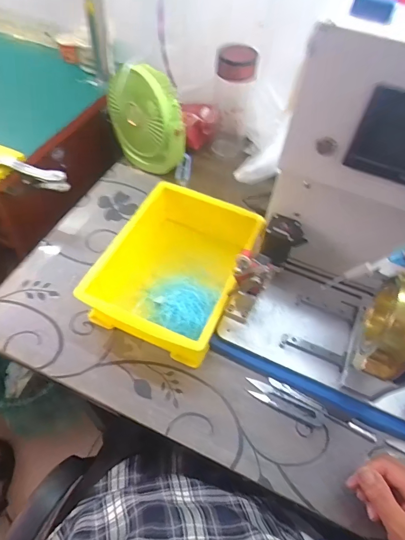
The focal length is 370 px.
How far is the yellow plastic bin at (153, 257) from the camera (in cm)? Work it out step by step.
Edges: (201, 193), (133, 336)
True size parallel to the image plane: about 22.8 cm
Size in the image = sqrt((201 - 133)^2 + (336 - 193)^2) = 158 px
Depth = focal length * true size / size in the image = 370 * 22.8 / 158 = 53.4 cm
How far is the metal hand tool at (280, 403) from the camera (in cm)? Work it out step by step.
Edges: (246, 380), (324, 421)
True size parallel to the image plane: about 11.0 cm
Size in the image = sqrt((324 - 246)^2 + (421 - 380)^2) = 88 px
Depth = focal length * true size / size in the image = 370 * 11.0 / 88 = 46.2 cm
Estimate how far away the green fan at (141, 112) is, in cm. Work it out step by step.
Edges: (129, 64), (166, 174)
True size parallel to the image plane: about 20.9 cm
Size in the image = sqrt((166 - 129)^2 + (174 - 64)^2) = 116 px
Depth = focal length * true size / size in the image = 370 * 20.9 / 116 = 66.7 cm
